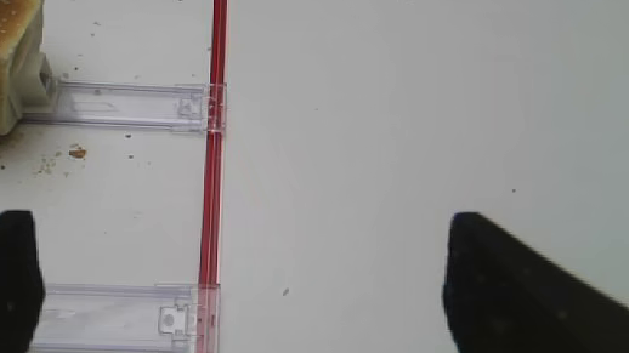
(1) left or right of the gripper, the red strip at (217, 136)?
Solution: The red strip at (217, 136)? left.
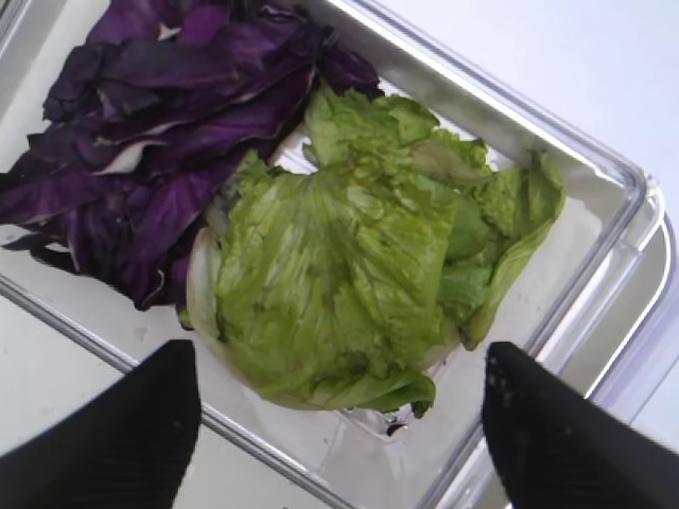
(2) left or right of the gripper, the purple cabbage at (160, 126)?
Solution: The purple cabbage at (160, 126)? left.
